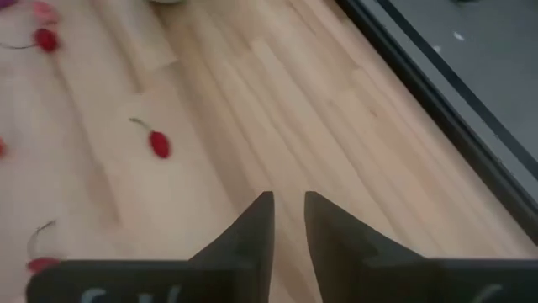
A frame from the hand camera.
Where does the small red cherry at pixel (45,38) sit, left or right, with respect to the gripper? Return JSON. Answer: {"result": "left"}
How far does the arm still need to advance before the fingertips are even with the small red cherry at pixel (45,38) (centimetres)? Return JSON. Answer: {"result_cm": 28.1}
